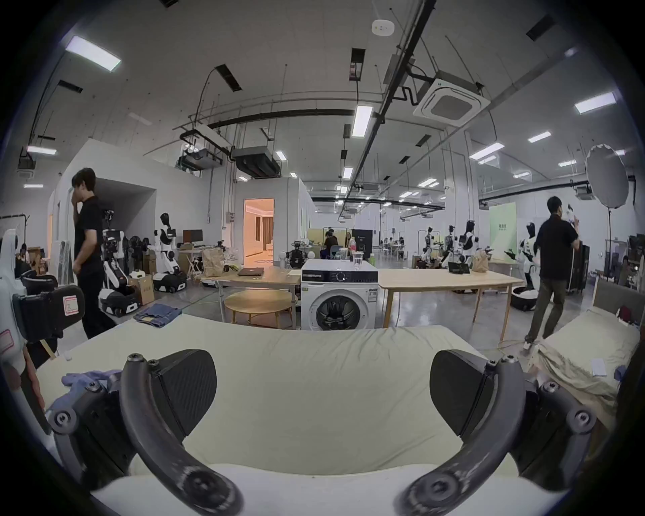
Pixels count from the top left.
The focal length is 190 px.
Q: What's the range from the camera to the spot at pixel x=470, y=235, in feet? Just the number.
A: 10.5
Q: The spot at pixel x=307, y=117 closer than the spot at pixel x=347, y=381? (Y/N)
A: N.
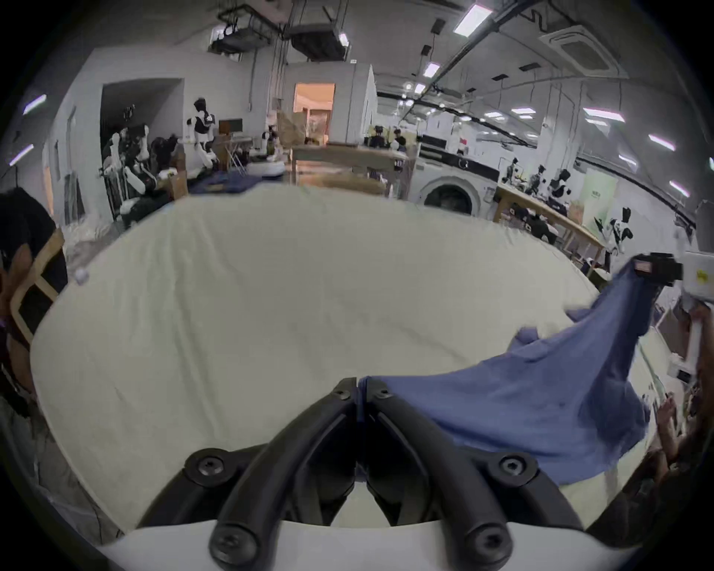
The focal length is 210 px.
Q: What's the range from the camera to the spot at pixel x=358, y=131, in feet? Just the number.
A: 15.6
Q: The spot at pixel x=405, y=237 closer than the spot at pixel x=186, y=187? (Y/N)
A: Y.
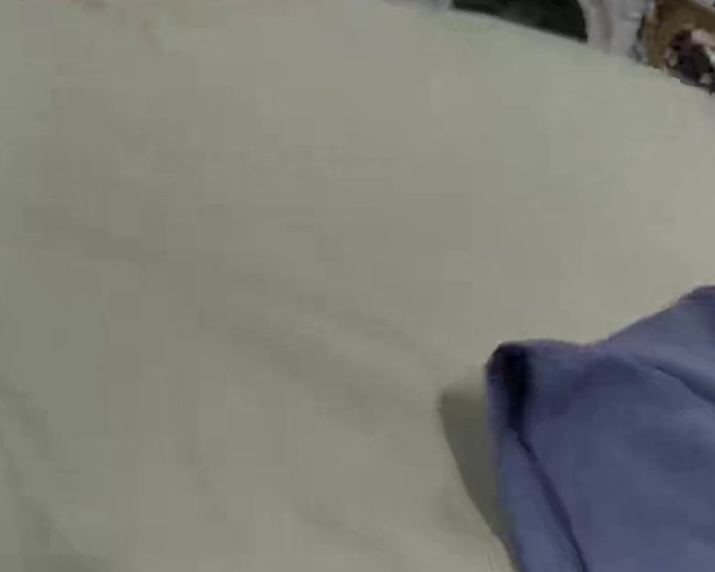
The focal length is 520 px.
Q: What's the range from the camera to the spot at pixel x=492, y=440, in feet? Just the number.
A: 0.5
Q: The spot at pixel x=80, y=129 closer than the spot at pixel x=489, y=50? (Y/N)
A: Y.
